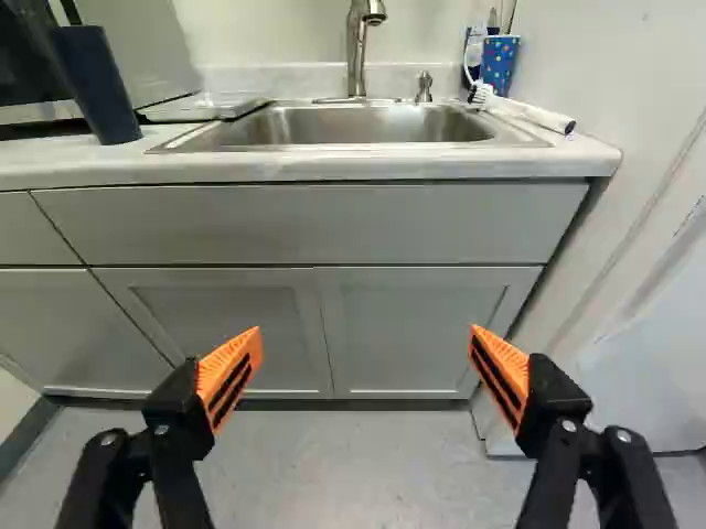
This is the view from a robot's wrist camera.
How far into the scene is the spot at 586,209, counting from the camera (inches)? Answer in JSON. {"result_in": 17.4}
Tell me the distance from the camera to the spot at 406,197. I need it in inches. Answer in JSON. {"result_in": 16.4}
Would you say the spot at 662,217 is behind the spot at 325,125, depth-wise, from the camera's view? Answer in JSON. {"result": false}
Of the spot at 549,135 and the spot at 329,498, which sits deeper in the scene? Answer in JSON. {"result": "spot at 329,498"}
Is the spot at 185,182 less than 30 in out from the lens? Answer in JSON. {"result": true}
